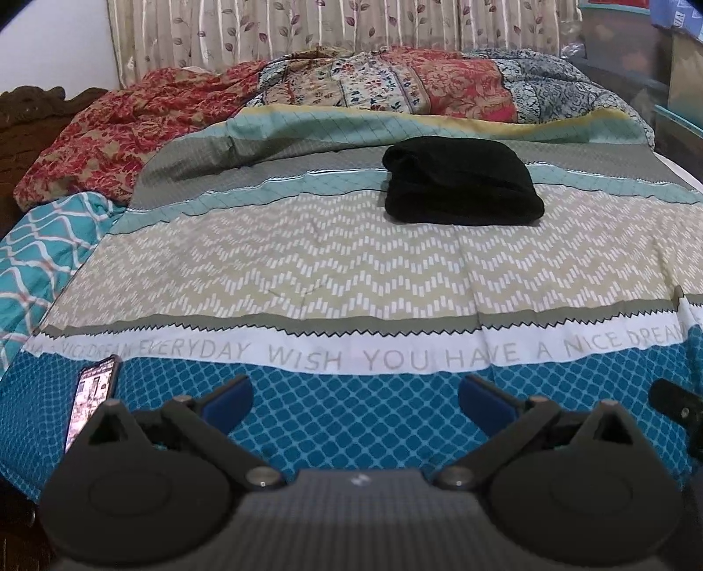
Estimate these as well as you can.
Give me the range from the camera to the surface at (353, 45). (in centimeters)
100.8 centimeters

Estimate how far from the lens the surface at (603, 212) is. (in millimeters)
380 millimeters

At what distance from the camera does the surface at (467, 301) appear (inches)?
11.9 inches

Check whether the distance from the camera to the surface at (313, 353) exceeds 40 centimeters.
no

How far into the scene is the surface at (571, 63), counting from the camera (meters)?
0.911 meters

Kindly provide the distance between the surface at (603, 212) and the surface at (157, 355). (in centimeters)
60.9 centimeters

